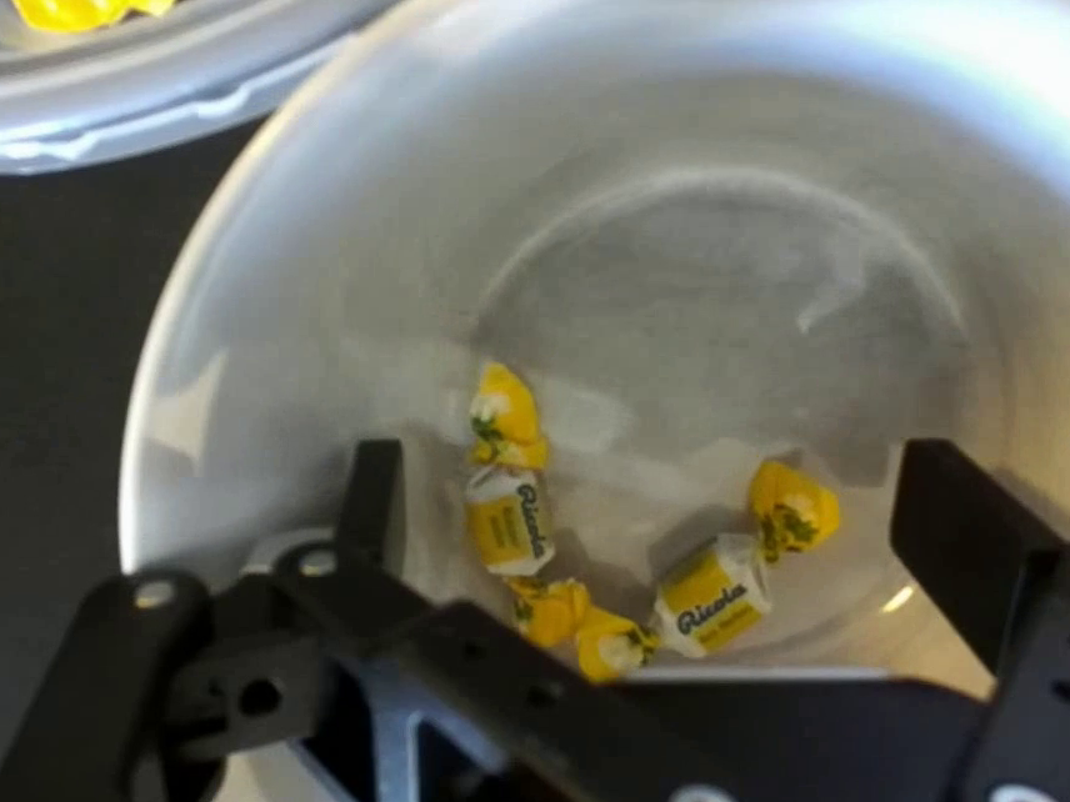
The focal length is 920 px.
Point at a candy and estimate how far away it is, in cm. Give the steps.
Position in the image: (714, 601)
Edges: (661, 637), (762, 557)
Span in the image = √((762 - 661)² + (637 - 557)²) = 129 px
Physical span ≈ 2.5 cm
Distance from the camera = focal length · physical span / span in the image = 920 · 2.5 / 129 = 17.8 cm
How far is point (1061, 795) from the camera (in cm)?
7.0
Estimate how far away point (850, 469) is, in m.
0.179
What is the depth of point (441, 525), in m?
0.179
